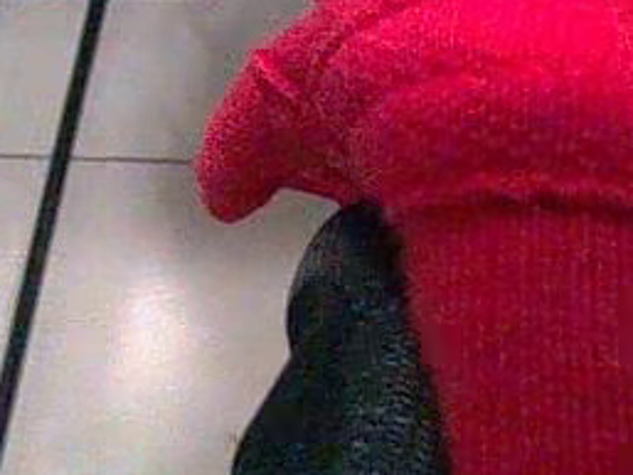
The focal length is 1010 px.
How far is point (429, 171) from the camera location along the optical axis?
0.06m

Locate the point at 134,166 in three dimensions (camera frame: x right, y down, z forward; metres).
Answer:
(-0.168, -0.067, 0.947)

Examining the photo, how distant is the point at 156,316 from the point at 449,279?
2.759ft

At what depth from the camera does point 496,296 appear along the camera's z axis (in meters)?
0.06

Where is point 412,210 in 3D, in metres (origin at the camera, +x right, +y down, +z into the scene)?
(0.006, -0.002, 0.065)

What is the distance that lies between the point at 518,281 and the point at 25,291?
916 millimetres

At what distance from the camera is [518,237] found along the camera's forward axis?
6.0 cm

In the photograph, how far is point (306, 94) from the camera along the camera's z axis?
0.08 metres

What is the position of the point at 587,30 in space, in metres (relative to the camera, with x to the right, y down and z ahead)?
(0.017, -0.013, 0.061)

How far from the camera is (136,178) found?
0.94 m

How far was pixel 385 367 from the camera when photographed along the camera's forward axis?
65 millimetres

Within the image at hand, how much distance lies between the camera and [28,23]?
104.5 centimetres

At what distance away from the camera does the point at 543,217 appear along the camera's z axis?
2.34 inches

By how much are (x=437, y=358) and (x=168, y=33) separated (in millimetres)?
973

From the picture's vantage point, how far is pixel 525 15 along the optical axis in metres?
0.06

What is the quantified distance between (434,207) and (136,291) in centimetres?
85.3
